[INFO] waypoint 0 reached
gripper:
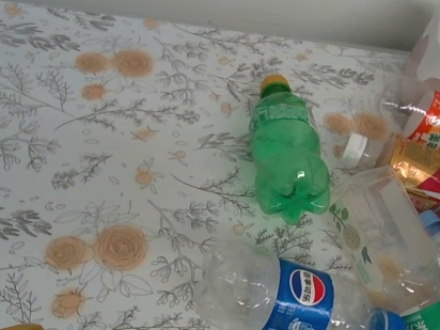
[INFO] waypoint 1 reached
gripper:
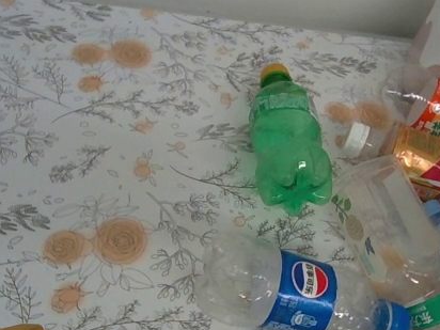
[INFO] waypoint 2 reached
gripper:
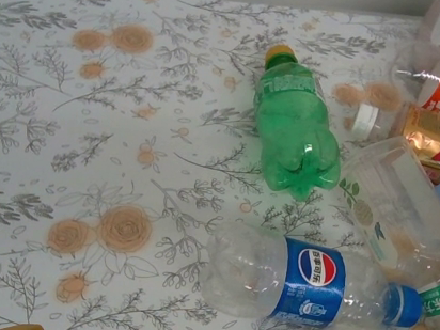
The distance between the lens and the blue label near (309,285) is 266 millimetres.
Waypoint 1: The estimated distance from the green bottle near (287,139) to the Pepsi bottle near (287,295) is 129 millimetres.
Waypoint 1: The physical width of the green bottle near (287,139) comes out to 60 millimetres.
